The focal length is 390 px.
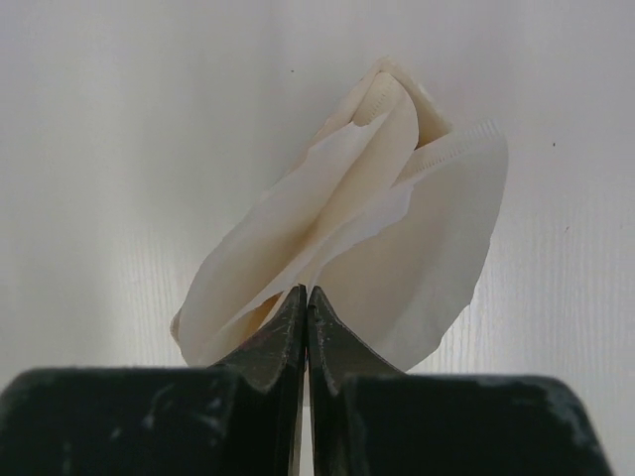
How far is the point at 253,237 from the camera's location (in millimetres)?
143

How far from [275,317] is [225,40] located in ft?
0.73

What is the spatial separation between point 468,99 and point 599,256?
136 millimetres

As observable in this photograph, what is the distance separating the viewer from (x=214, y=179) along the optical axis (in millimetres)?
273

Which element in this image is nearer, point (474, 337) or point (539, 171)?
point (539, 171)

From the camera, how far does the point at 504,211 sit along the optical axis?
25.8 cm

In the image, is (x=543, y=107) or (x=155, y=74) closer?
(x=543, y=107)

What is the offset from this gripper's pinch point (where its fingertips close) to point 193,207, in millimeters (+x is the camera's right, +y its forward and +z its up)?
(-85, 129, 44)

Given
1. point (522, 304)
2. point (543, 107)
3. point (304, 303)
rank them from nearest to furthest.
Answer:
point (304, 303) < point (543, 107) < point (522, 304)

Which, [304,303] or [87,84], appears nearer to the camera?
[304,303]

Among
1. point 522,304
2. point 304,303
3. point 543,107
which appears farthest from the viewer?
point 522,304

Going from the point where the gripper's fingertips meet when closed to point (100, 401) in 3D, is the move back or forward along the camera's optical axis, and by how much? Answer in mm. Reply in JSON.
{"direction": "back", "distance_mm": 117}

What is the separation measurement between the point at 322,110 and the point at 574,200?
0.578 feet

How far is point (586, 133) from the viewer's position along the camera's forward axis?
24.6 centimetres

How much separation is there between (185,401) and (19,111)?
34.0cm

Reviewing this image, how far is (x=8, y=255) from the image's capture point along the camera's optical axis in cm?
29.8

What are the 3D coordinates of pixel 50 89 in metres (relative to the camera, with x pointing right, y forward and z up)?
(-0.191, 0.275, 0.109)

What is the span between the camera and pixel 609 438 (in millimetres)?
274

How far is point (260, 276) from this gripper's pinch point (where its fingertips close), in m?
0.02

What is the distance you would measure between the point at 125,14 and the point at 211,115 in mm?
89

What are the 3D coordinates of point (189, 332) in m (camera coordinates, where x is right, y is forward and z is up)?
(-0.048, 0.146, -0.035)

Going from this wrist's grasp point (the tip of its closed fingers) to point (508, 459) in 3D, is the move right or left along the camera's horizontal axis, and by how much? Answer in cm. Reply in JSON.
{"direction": "right", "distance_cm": 1.8}

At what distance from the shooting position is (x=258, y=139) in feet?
0.87

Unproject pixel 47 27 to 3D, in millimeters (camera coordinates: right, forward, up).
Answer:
(-188, 268, 149)

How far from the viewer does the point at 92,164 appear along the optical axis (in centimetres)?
28.0

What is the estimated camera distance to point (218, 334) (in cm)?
14.6

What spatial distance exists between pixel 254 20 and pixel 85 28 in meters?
0.12
